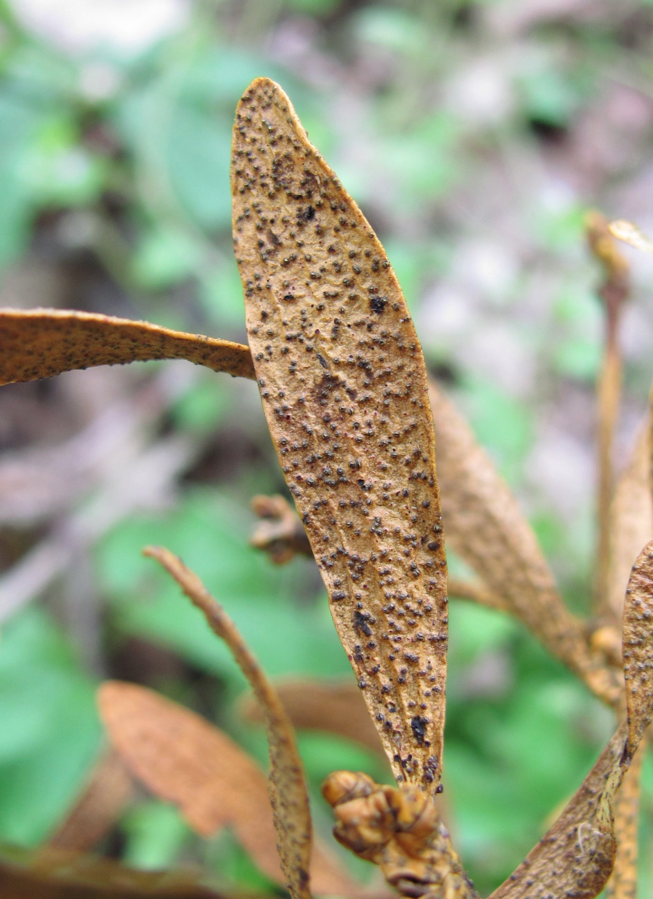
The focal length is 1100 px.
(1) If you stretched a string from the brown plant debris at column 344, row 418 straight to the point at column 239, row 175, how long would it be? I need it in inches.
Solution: 0.7 inches
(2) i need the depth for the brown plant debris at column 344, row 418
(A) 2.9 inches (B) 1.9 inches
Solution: (A) 2.9 inches
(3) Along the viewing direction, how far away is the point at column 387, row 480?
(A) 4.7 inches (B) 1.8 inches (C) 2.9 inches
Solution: (C) 2.9 inches
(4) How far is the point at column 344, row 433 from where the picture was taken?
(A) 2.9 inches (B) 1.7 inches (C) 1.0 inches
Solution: (A) 2.9 inches
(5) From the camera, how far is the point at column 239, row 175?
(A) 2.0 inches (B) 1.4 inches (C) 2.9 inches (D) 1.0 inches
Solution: (C) 2.9 inches
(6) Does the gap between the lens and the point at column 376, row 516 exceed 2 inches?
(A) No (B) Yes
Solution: (B) Yes
